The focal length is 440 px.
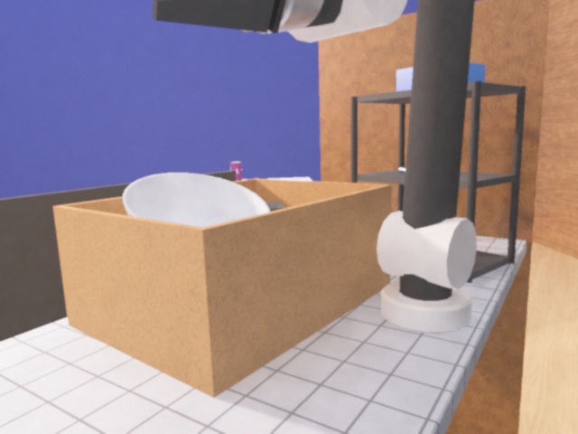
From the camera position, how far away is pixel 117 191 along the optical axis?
1.10 metres

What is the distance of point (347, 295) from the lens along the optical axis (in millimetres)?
627

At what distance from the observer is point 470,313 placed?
0.57 metres

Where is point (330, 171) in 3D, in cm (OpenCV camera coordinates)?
(12.1, -13.1, 125.6)

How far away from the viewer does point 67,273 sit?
59.2 centimetres

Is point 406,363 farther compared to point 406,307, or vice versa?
point 406,307

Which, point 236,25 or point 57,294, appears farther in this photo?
point 57,294

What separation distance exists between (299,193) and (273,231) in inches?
13.49

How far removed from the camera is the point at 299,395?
0.43 meters

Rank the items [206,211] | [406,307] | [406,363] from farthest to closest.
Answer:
[206,211] > [406,307] > [406,363]

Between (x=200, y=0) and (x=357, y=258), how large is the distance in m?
0.45

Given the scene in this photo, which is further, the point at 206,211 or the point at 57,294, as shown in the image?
the point at 57,294

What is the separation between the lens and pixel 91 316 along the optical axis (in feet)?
1.86

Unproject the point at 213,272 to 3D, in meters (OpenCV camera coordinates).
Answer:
(-0.072, 0.053, 0.418)

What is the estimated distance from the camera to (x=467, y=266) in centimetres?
57.6

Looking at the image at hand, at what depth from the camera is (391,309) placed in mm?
581

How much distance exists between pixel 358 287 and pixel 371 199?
0.13 meters

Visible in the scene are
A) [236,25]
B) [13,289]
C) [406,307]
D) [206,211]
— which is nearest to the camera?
[236,25]

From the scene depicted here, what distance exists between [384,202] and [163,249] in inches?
14.92

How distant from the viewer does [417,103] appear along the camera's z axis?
0.56 metres

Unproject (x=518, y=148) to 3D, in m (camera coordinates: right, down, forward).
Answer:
(0.420, -0.124, 0.798)

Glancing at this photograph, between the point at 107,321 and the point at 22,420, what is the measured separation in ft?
0.49

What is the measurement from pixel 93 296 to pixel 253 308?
0.23 metres
